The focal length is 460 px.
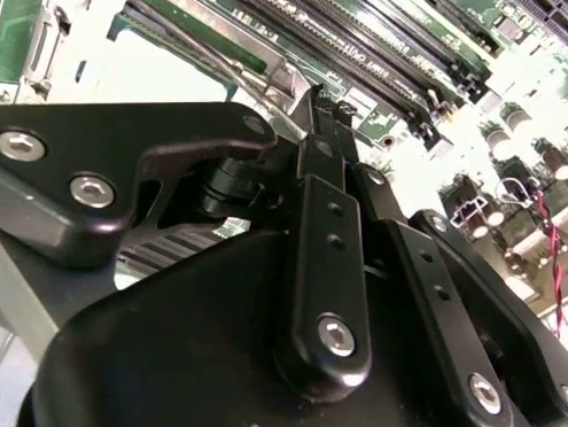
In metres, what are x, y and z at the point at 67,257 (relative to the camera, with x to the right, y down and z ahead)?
(-0.035, 0.007, 0.073)

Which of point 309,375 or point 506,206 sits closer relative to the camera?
point 309,375

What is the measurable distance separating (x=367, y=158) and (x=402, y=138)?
0.015 m

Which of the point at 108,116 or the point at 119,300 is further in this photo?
the point at 108,116

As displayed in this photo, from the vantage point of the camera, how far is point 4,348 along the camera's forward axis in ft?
0.544

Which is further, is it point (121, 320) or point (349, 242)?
point (349, 242)

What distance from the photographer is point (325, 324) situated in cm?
7.0

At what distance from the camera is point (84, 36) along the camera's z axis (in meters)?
0.141

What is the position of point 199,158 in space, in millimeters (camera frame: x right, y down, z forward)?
(-19, -12, 104)

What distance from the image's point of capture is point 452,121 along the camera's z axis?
0.146 metres

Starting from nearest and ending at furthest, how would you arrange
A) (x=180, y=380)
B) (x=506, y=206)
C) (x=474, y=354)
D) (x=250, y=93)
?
(x=180, y=380), (x=474, y=354), (x=250, y=93), (x=506, y=206)

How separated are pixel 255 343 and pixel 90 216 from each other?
0.033 m

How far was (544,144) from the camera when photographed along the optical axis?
170mm

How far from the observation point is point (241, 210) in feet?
0.385

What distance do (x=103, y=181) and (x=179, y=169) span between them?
0.080ft

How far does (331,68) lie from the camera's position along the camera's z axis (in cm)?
15.3

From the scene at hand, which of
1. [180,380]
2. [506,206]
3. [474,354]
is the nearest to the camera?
[180,380]

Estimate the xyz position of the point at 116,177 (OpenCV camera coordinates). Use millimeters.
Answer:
(-29, -6, 80)

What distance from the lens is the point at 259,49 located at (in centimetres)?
14.9

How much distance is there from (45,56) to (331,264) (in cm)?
12.2

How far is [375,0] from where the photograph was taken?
13.9 cm

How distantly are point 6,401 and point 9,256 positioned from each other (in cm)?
11.6
